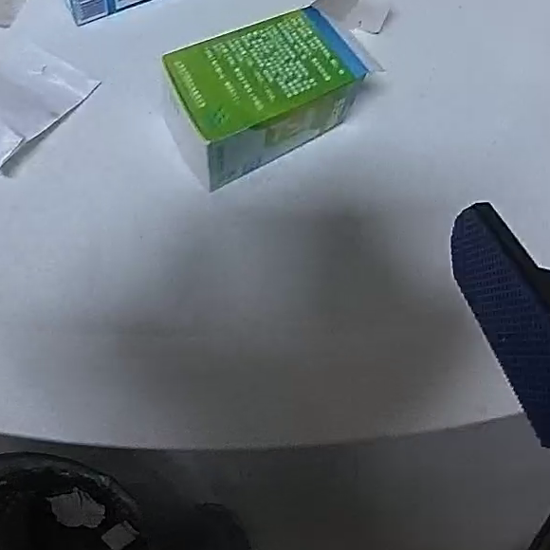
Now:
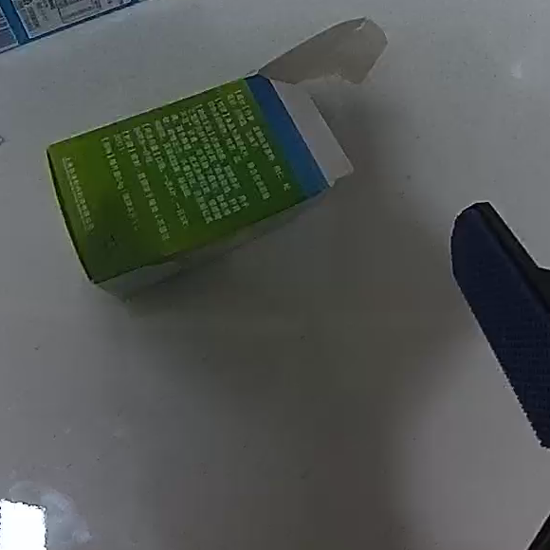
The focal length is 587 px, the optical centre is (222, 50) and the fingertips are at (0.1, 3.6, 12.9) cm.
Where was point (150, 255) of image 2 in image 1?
[249, 120]
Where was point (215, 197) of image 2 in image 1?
[292, 81]
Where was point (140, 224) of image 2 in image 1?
[240, 100]
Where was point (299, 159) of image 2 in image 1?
[347, 56]
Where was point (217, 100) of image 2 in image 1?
[284, 22]
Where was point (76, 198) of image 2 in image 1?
[189, 87]
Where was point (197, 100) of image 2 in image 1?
[269, 22]
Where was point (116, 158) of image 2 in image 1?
[216, 60]
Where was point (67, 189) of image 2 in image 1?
[181, 82]
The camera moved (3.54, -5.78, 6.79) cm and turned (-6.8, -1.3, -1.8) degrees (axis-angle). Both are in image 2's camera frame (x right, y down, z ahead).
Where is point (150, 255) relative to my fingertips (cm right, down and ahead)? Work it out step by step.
In image 1: (249, 120)
Lens distortion: small
Corrected for the turn = (249, 120) rotated by (6.8, 1.3, 1.8) degrees = (261, 51)
Disparity in y = 51 − 255 = -204 px
Pixels from centre = 51 − 50 = 1 px
Depth = (focal length × move down − pixels from centre × move ahead) / disparity = (587 × (-5.78) − 1 × 6.79) / (-204) = (-3392.86 − 6.79) / (-204) = -3399.65 / (-204) = 16.7 cm
Right of the camera ≈ -2.2 cm
Down from the camera ≈ 6.1 cm
Offset = (right, down, depth) − fingertips = (-2.2, 6.1, 16.7) − (0.1, 3.6, 12.9) = (-2.3, 2.5, 3.8) cm
Between the fingers? no
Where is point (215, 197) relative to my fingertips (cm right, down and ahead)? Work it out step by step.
In image 1: (292, 81)
Lens distortion: small
Corrected for the turn = (292, 81) rotated by (6.8, 1.3, 1.8) degrees = (306, 14)
Disparity in y = 14 − 197 = -183 px
Pixels from centre = 14 − 50 = -36 px
Depth = (focal length × move down − pixels from centre × move ahead) / disparity = (587 × (-5.78) − (-36) × 6.79) / (-183) = (-3392.86 − (-244.44)) / (-183) = -3148.42 / (-183) = 17.2 cm
Right of the camera = (x − centre x) × depth / focal length = (215 − 222) × 17.2 / 587 = -0.2 cm
Down from the camera = (y − centre y) × depth / focal length = (197 − 50) × 17.2 / 587 = 4.3 cm
Offset = (right, down, depth) − fingertips = (-0.2, 4.3, 17.2) − (0.1, 3.6, 12.9) = (-0.3, 0.7, 4.3) cm
Between the fingers? no
